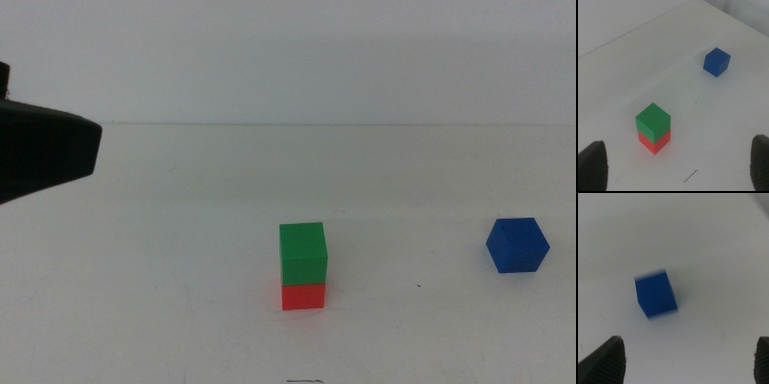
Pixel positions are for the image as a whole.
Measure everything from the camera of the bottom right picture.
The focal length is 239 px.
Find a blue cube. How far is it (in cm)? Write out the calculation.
Location: (656, 294)
Opposite edges: (648, 274), (661, 314)
Span in the image = √((661 - 648)² + (314 - 274)²) = 42 px
Real span ≈ 6.5 cm
Depth = focal length × real span / span in the image = 239 × 6.5 / 42 = 37.0 cm
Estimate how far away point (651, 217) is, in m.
0.556
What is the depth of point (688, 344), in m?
0.341
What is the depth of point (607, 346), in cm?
10.1
